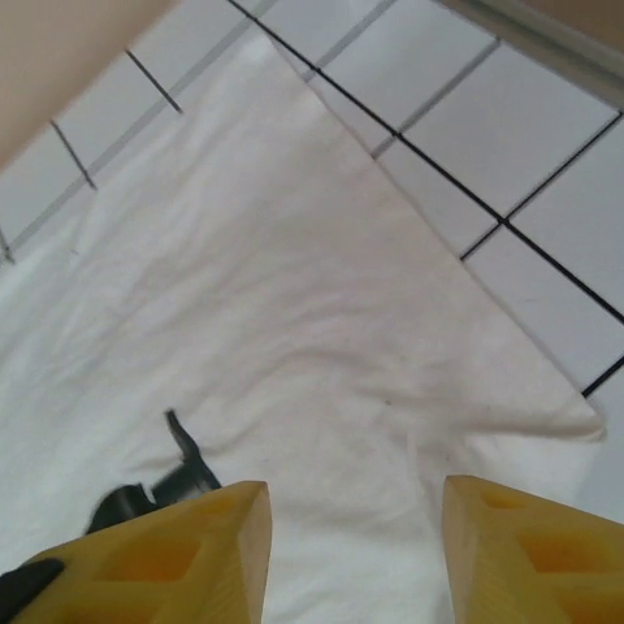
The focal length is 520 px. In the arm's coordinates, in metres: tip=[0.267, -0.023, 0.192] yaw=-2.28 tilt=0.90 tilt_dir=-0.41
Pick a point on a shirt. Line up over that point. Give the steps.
Shirt: at (579, 416)
Where the gripper would land: (486, 516)
Error right in the image ≈ 0.050 m
Error up in the image ≈ 0.045 m
Image right, in the arm's axes = (cos(yaw), sin(yaw)) = (cos(-2.28), sin(-2.28)) = (-0.651, -0.759)
Image up, in the arm's axes = (-sin(yaw), cos(yaw)) = (0.759, -0.651)
Move = error right × image right + error up × image up = 0.050 × (-0.651, -0.759) + 0.045 × (0.759, -0.651) = (0.002, -0.067) m
New position = tip + move = (0.267, -0.023) + (0.002, -0.067) = (0.269, -0.090) m
Length of the move = √(0.002² + (-0.067)²) = 0.067 m
Lined up before moving (within 0.02 m)? 0.067 ≥ 0.02, so no
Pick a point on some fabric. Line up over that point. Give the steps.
Fabric: at (254, 299)
Where the gripper would land: (486, 516)
Error right in the image ≈ -0.136 m
Error up in the image ≈ 0.138 m
Image right, in the arm's axes = (cos(yaw), sin(yaw)) = (cos(-2.28), sin(-2.28)) = (-0.651, -0.759)
Image up, in the arm's axes = (-sin(yaw), cos(yaw)) = (0.759, -0.651)
Move = error right × image right + error up × image up = -0.136 × (-0.651, -0.759) + 0.138 × (0.759, -0.651) = (0.193, 0.013) m
New position = tip + move = (0.267, -0.023) + (0.193, 0.013) = (0.460, -0.010) m
Length of the move = √(0.193² + 0.013²) = 0.193 m
Lined up before moving (within 0.02 m)? 0.193 ≥ 0.02, so no
